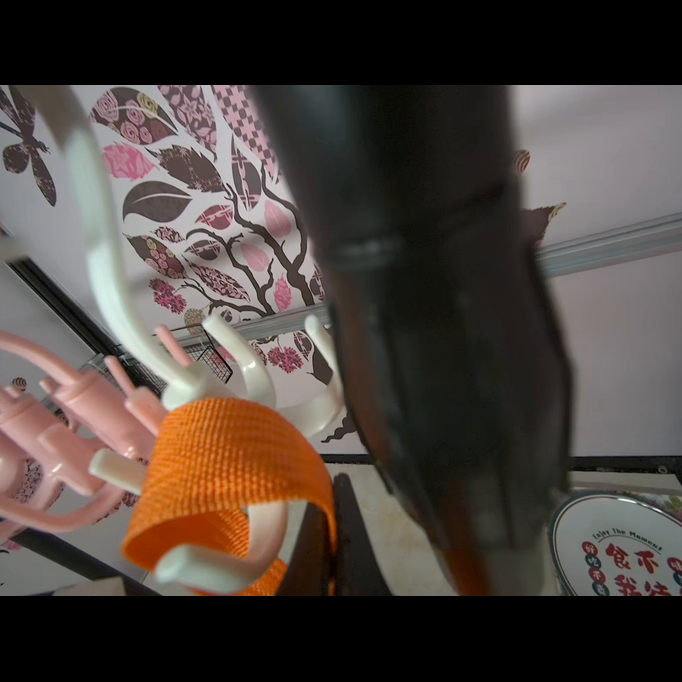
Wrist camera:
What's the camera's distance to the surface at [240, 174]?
Depth: 42.5 centimetres.
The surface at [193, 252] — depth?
Its depth is about 53.1 centimetres.
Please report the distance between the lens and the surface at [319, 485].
Its depth is about 7.9 centimetres.
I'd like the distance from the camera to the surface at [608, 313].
About 45.4 centimetres.
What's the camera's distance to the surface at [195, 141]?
Maybe 40.8 centimetres.
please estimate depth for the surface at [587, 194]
It's about 36.3 centimetres away.
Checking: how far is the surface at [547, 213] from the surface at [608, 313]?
Straight line: 19.6 centimetres.
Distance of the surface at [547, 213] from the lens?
38.4 centimetres.
